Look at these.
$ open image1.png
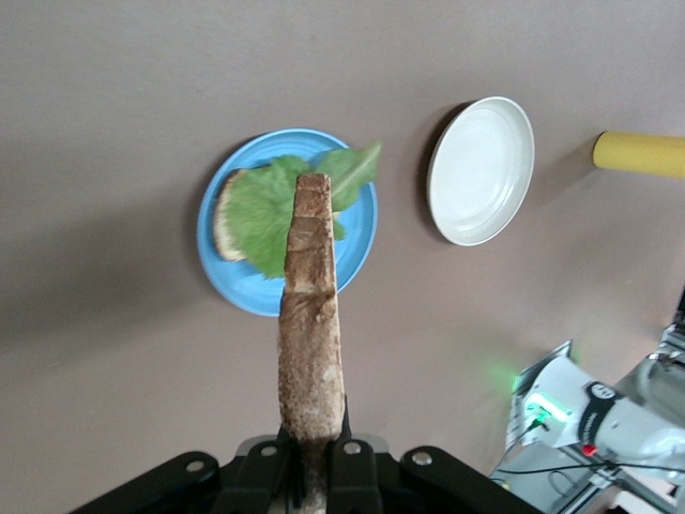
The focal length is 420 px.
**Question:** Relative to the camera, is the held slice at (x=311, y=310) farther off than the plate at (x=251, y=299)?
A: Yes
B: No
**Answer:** B

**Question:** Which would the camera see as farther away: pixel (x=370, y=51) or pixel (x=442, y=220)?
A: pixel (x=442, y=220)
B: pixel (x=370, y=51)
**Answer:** A

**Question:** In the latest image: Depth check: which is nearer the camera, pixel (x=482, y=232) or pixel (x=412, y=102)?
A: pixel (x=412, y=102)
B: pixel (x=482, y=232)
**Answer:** A

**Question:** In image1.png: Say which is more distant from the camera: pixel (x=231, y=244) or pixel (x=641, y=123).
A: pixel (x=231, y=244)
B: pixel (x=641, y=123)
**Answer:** B

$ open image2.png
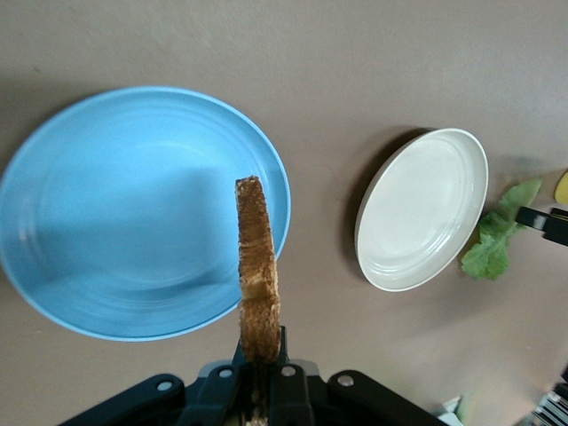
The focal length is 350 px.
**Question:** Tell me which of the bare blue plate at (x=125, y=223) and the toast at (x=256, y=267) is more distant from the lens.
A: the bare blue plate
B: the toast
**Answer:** A

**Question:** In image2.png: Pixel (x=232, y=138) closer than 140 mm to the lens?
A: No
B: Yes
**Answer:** A

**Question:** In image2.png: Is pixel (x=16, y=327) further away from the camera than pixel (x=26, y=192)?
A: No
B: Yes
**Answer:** B

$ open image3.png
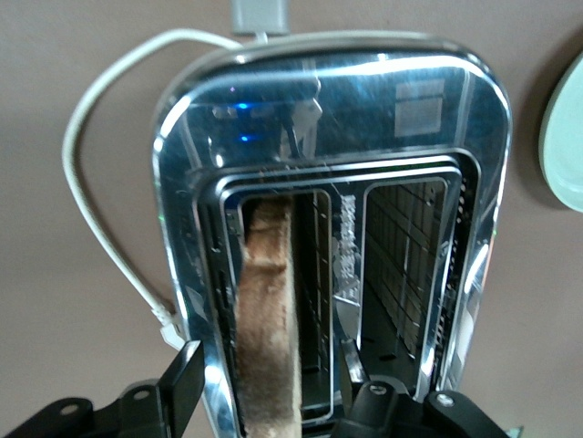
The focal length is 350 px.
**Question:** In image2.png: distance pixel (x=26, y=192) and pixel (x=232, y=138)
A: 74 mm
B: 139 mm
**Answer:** B

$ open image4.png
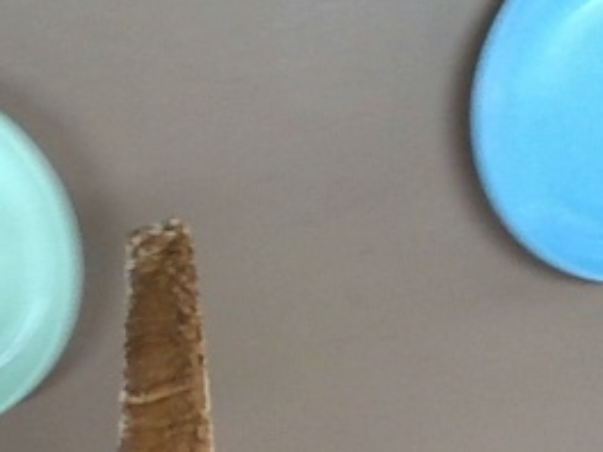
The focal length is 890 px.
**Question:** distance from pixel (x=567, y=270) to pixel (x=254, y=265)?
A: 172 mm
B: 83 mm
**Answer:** A

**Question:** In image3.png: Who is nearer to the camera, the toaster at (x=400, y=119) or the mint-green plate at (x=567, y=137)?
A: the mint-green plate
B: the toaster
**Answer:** B

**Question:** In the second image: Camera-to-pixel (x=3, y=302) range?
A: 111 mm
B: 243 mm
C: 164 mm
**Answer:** B

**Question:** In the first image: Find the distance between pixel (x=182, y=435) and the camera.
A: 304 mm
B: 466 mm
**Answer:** B

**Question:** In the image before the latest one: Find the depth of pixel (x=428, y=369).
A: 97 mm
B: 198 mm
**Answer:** B

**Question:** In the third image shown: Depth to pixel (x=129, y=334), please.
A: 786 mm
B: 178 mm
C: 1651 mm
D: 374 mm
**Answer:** D

